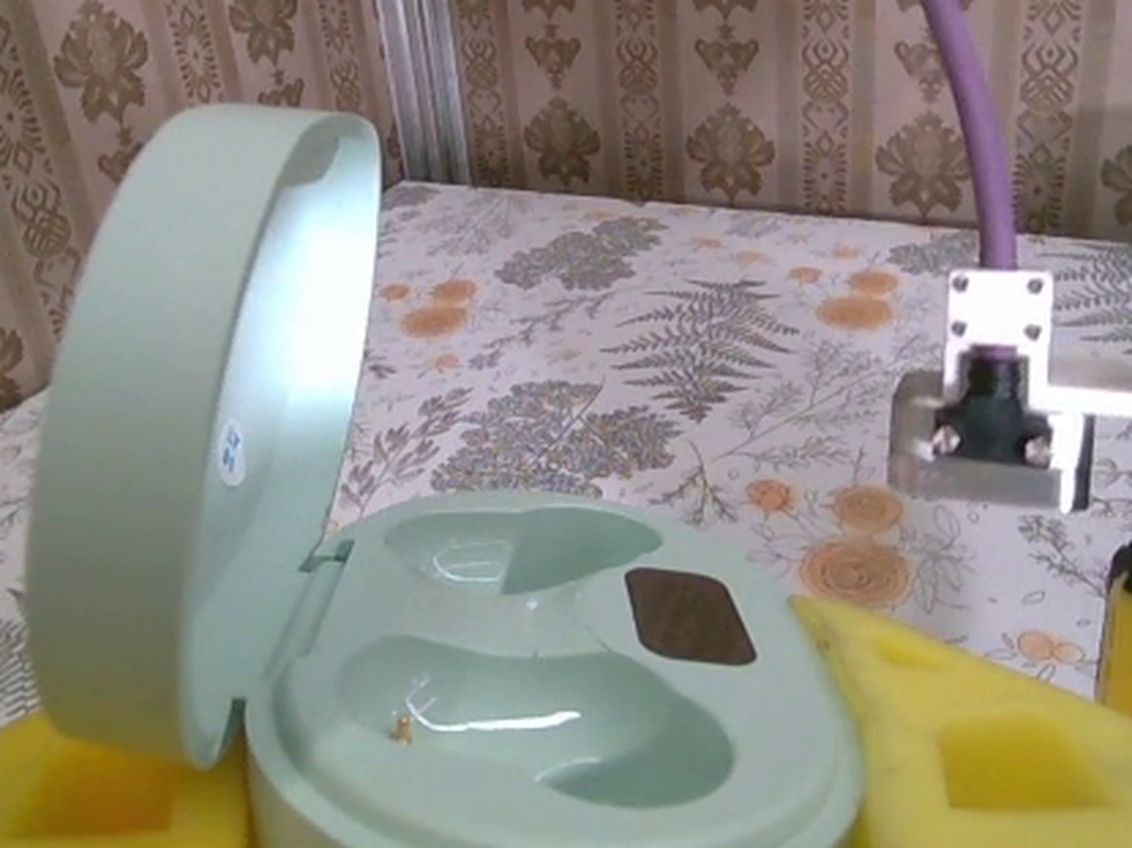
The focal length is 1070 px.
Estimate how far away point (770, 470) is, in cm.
45.7
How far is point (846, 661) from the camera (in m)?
0.08
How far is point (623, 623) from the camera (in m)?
0.08
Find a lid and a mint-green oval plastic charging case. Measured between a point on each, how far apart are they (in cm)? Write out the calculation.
Lid: at (208, 366), depth ≈ 5.2 cm
Mint-green oval plastic charging case: at (530, 713), depth ≈ 7.2 cm
Gap in the image plane ≈ 2.9 cm
Depth gap = 7.2 − 5.2 = 2.0 cm
Total distance = √(gap in the image plane² + depth gap²) = √(2.9² + 2.0²) = 3.5 cm
